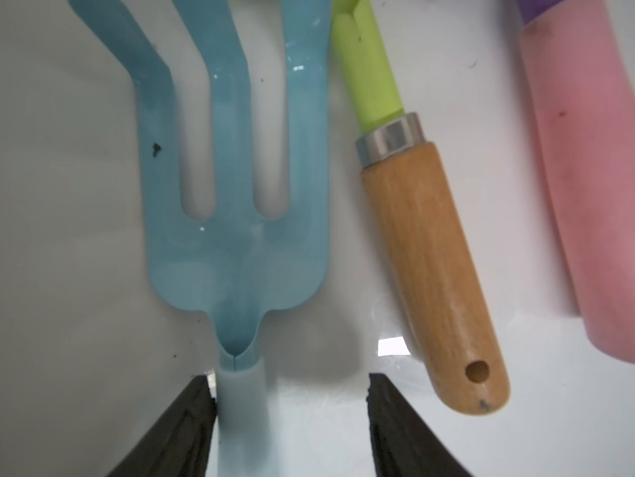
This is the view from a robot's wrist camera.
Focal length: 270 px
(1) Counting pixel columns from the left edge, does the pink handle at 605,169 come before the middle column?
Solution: No.
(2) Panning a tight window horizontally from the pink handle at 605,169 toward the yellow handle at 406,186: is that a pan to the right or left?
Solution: Left.
